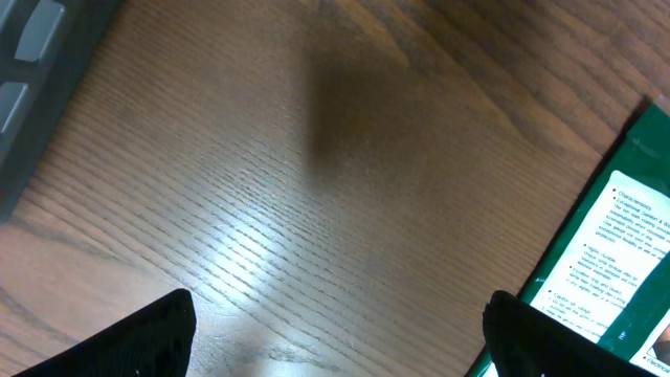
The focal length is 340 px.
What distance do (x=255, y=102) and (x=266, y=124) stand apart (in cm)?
1.3

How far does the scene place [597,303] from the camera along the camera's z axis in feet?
0.665

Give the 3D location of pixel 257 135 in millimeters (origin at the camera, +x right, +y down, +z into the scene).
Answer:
(-46, -31, 195)

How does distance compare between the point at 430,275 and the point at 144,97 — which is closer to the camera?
the point at 144,97

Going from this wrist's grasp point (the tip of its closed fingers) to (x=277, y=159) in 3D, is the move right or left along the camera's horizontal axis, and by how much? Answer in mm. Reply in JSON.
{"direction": "left", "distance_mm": 34}

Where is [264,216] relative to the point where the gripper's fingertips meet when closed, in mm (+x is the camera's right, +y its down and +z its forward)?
(-43, -18, 107)

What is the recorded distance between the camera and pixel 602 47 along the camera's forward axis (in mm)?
191

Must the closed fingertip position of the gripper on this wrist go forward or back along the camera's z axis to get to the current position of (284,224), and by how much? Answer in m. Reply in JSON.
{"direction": "forward", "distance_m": 0.108}

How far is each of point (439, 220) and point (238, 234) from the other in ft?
0.397

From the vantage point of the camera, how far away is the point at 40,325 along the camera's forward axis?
211mm

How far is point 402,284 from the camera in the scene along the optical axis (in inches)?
8.31

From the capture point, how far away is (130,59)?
18.6 cm

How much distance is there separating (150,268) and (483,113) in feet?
0.719

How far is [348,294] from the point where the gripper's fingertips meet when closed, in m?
0.121

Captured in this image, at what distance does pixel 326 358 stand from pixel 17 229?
0.667 ft

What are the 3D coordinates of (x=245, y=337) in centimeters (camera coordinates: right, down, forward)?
(-5.8, 9.4, 21.5)

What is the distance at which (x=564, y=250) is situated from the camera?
0.201 m

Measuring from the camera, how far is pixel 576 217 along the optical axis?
203 mm

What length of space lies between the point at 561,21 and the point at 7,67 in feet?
0.878

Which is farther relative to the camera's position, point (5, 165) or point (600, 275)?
point (600, 275)

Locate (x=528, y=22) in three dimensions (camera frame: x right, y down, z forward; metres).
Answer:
(0.106, -0.093, 0.188)

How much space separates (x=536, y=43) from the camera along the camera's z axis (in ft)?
0.623

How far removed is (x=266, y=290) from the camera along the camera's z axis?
21.0cm

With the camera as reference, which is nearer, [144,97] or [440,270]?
[144,97]

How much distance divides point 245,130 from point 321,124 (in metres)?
0.044
